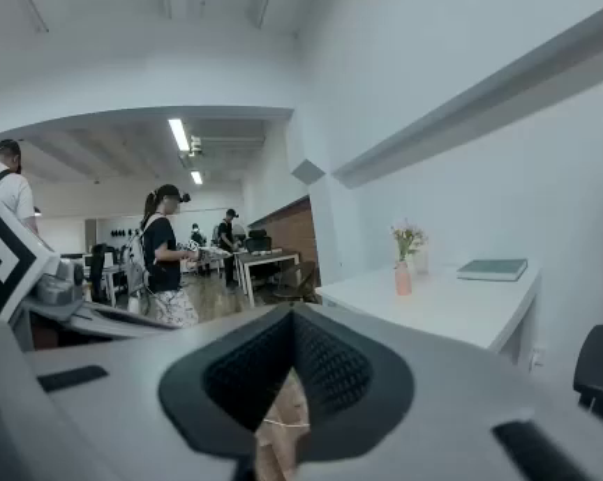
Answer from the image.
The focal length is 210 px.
Question: From where this photo was taken, how far away is point (370, 43)?
a. 0.90 metres
b. 2.99 metres
c. 1.64 metres
d. 0.49 metres
Answer: a

Question: Please determine how far apart point (370, 43) and point (390, 123) are.
a. 0.56 metres
b. 0.94 metres
Answer: a

Question: please estimate depth for point (342, 59)
a. 1.15 metres
b. 0.28 metres
c. 0.45 metres
d. 0.72 metres
Answer: a

Question: please estimate depth for point (285, 6)
a. 2.03 metres
b. 0.75 metres
c. 0.46 metres
d. 1.23 metres
Answer: d

Question: Out of point (207, 81) and point (390, 123), which one is the farther away?
a. point (390, 123)
b. point (207, 81)
Answer: b

Question: Could you estimate how far point (116, 151) is from the camera?
a. 3.73 metres
b. 6.67 metres
Answer: a

